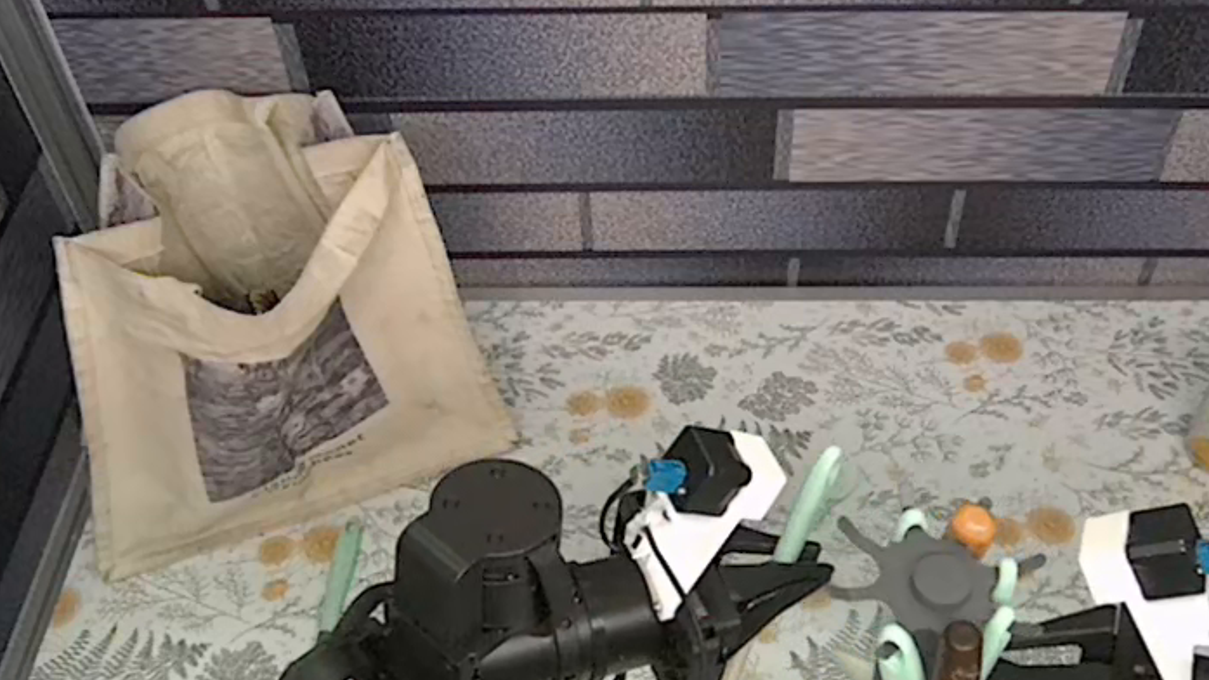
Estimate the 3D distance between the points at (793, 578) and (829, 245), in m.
0.655
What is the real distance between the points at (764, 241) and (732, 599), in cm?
68.6
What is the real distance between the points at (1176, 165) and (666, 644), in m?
0.805
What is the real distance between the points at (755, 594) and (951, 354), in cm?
63.6
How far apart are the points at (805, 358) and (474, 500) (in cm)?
68.5
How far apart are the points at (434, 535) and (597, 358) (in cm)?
67.1
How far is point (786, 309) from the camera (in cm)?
123.7
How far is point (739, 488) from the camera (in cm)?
56.5
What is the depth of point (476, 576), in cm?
51.7
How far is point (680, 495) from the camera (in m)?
0.557
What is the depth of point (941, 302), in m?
1.236
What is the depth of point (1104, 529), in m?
0.558
